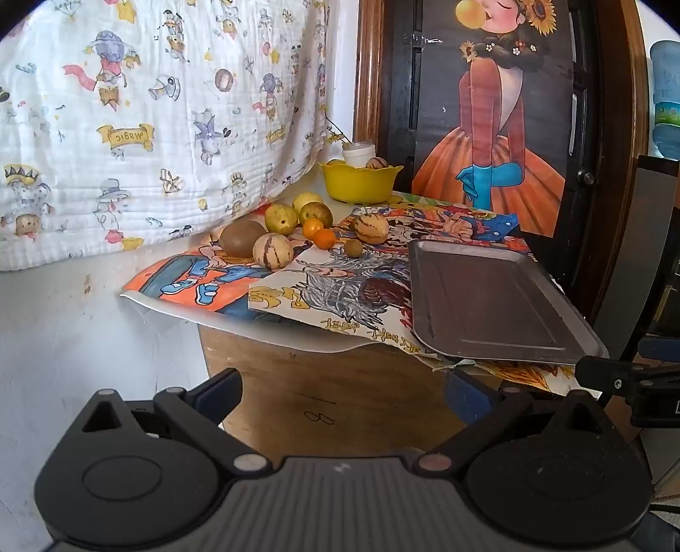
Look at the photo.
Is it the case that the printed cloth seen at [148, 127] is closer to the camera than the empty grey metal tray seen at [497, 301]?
Yes.

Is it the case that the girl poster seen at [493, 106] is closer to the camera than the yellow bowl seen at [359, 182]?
No.

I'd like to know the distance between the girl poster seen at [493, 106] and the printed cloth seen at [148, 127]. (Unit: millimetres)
About 1078 millimetres.

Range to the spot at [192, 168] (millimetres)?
About 332 millimetres.

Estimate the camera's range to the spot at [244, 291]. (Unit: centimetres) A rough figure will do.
About 31 centimetres.

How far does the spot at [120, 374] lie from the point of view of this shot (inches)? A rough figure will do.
About 12 inches.

